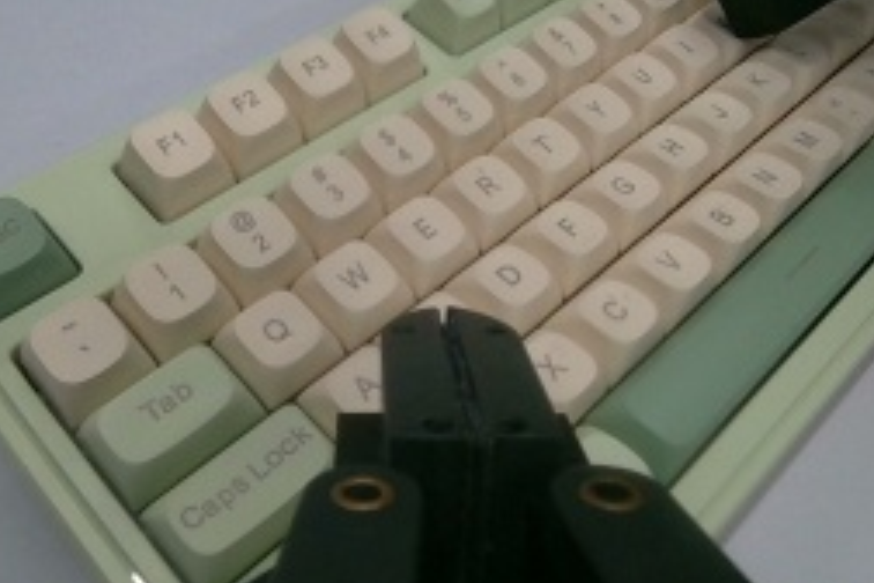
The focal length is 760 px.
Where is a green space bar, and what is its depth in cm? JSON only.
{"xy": [667, 407], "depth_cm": 13.6}
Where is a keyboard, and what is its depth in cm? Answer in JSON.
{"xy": [518, 150], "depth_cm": 16.6}
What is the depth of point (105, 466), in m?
0.124
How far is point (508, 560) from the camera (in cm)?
7.6
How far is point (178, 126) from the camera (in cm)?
15.4
